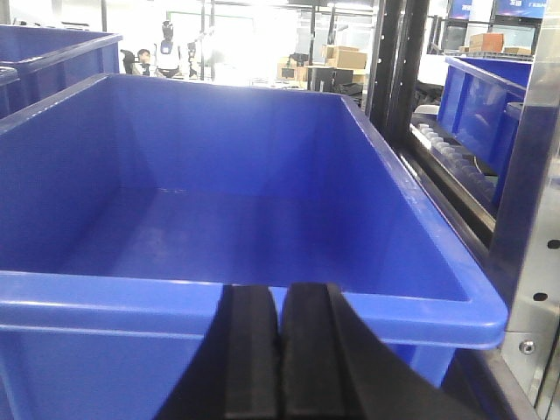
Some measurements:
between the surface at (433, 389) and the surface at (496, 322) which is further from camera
surface at (496, 322)
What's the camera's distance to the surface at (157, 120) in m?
0.615
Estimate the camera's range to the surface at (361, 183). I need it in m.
0.448
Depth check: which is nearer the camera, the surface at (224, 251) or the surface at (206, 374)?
surface at (206, 374)
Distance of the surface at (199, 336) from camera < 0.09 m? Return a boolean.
False
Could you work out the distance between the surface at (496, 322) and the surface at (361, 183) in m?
0.260
